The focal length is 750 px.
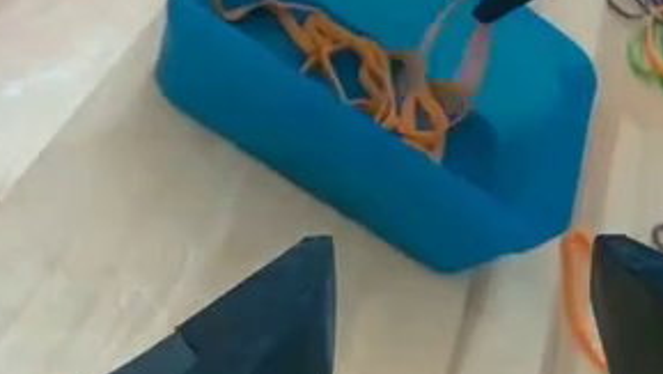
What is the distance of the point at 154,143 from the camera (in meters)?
0.311

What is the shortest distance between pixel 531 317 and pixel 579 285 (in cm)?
4.2

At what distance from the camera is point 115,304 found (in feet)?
0.904

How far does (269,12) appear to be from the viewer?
369mm

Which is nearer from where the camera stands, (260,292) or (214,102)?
(260,292)

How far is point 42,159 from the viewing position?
0.942 ft

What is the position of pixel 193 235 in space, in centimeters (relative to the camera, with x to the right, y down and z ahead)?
(-5.4, 1.9, 30.0)

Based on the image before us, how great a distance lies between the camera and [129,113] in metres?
0.312

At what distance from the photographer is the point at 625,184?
1.433 ft

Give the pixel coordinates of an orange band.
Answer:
(462, 21)

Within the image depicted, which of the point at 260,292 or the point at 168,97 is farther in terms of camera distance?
the point at 168,97

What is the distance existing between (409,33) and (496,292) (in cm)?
14.4

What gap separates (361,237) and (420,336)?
0.050 m

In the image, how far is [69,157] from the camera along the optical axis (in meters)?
0.293

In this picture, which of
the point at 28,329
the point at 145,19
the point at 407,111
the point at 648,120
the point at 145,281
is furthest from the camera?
the point at 648,120

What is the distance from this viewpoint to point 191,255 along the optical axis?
0.296 meters

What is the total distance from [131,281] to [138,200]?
33 mm

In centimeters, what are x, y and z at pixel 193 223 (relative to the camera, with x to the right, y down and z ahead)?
(-5.4, 1.4, 30.3)
